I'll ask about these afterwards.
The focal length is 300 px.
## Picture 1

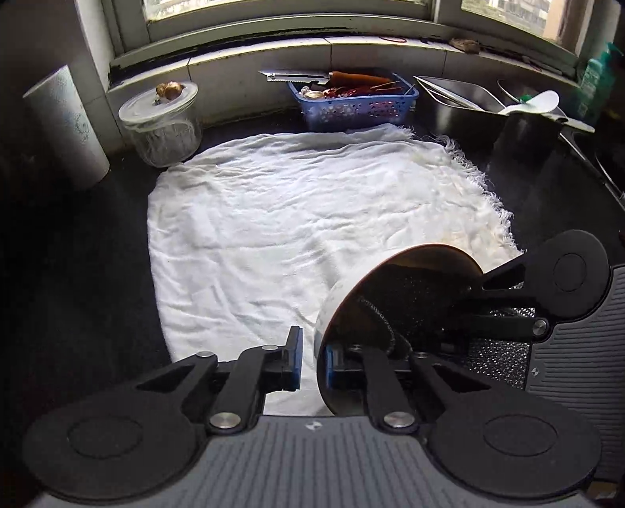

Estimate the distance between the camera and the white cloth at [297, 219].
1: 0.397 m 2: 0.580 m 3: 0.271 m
3
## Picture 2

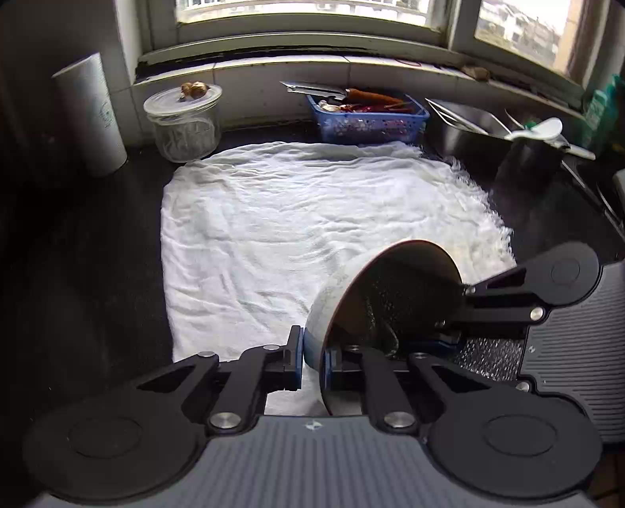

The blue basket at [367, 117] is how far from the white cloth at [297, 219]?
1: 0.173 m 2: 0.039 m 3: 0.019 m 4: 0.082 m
1
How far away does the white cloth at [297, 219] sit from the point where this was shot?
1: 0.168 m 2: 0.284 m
2
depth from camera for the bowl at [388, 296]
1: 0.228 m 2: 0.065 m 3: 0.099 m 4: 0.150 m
4
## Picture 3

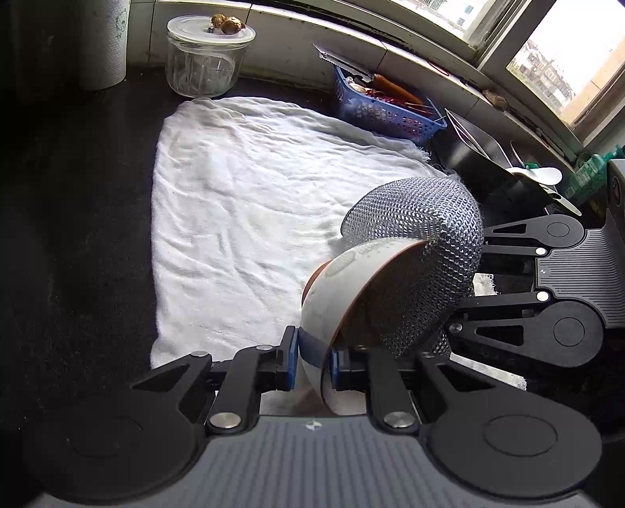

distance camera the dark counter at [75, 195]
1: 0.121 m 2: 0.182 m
2
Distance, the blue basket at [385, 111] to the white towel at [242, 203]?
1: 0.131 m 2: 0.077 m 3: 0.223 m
3
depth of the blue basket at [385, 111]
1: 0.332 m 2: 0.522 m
1
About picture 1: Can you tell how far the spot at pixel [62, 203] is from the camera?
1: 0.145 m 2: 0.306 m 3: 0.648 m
2
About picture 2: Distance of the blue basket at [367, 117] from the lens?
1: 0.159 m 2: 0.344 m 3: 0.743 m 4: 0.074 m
2
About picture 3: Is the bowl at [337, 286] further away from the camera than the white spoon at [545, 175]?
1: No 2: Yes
1
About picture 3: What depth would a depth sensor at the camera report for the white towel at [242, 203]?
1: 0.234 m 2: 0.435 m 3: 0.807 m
1
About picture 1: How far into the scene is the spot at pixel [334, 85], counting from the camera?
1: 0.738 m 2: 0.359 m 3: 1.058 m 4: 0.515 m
2
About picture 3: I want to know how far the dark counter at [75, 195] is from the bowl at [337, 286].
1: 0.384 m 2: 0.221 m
2
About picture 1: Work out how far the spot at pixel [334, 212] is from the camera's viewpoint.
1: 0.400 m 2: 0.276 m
2
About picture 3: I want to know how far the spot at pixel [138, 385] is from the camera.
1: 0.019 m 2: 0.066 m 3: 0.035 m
2
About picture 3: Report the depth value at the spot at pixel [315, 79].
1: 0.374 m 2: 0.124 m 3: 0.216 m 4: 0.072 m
1
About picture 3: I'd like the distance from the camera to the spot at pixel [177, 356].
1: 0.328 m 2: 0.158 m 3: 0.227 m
2
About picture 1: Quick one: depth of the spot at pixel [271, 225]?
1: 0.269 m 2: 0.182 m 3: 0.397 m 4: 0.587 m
1
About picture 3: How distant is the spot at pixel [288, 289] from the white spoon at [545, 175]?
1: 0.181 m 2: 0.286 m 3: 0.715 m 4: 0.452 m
4
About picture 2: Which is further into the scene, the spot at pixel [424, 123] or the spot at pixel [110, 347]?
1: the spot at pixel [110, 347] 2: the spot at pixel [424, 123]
2
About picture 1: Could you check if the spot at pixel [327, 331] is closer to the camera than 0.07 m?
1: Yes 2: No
2
